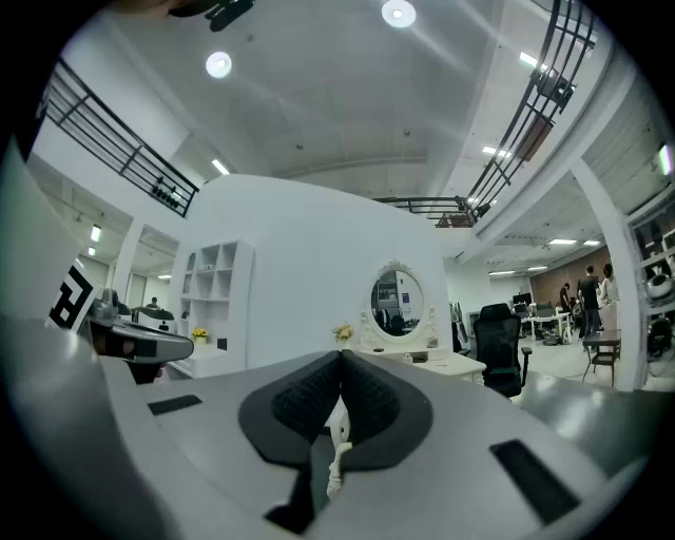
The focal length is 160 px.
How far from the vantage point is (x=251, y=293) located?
64.88 inches

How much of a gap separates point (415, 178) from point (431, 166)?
0.80m

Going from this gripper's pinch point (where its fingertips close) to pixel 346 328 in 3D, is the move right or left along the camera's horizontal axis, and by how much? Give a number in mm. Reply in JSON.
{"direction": "right", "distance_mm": 63}

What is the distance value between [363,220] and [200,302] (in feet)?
7.23

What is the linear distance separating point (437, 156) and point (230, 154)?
20.932 ft

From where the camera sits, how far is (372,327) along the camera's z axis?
1.32 meters

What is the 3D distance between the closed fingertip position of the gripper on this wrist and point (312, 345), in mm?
1433

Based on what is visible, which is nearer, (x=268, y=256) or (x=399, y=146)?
(x=268, y=256)

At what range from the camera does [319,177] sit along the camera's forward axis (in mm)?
5217

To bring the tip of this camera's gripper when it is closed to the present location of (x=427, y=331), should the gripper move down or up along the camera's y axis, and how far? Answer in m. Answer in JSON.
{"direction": "down", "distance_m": 0.459}

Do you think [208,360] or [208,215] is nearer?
[208,360]

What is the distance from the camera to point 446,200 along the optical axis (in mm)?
3341

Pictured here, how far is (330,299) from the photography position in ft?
4.81

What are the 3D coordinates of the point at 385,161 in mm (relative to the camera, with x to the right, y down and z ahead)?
(1505, -3627, 4548)

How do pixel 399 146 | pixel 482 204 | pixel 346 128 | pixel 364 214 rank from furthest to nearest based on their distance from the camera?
pixel 399 146 → pixel 346 128 → pixel 482 204 → pixel 364 214

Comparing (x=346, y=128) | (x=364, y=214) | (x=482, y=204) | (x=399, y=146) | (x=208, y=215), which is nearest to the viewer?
(x=364, y=214)

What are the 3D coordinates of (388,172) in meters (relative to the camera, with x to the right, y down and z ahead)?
(1.690, -3.443, 4.876)

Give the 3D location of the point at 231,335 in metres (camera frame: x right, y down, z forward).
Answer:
(-1.078, 0.639, 1.351)

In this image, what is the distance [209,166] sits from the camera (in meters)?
3.50

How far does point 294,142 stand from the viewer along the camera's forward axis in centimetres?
391.2

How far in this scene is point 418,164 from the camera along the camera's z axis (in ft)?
14.62

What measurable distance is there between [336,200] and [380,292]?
3.795 ft

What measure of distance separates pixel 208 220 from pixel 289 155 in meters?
3.67

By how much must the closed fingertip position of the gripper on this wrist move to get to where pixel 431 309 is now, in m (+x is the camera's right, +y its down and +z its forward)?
(0.809, 0.276, 1.155)

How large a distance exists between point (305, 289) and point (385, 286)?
0.77 meters

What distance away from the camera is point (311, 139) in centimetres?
385.4

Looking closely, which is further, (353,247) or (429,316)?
(353,247)
